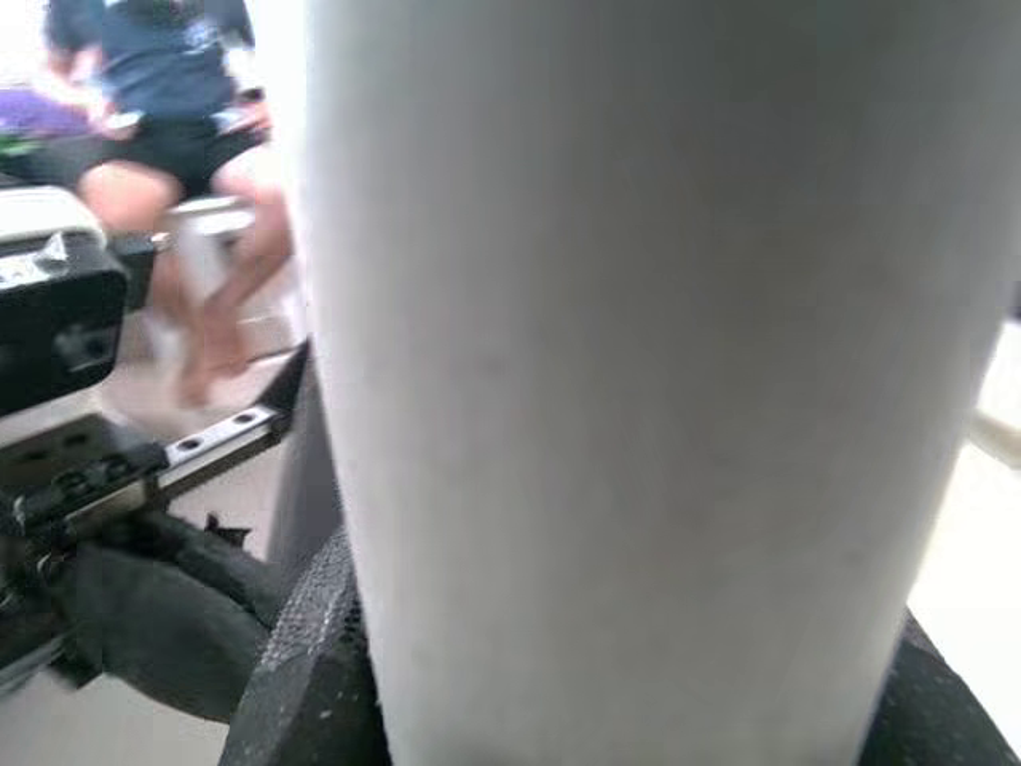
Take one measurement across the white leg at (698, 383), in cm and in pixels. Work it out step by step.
Physical size ≈ 5.3 cm
Edges: (321, 383), (980, 383)
Size in pixels = 980 − 321 = 659 px
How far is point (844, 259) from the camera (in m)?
0.041
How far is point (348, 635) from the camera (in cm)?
6.2
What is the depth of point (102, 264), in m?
0.150
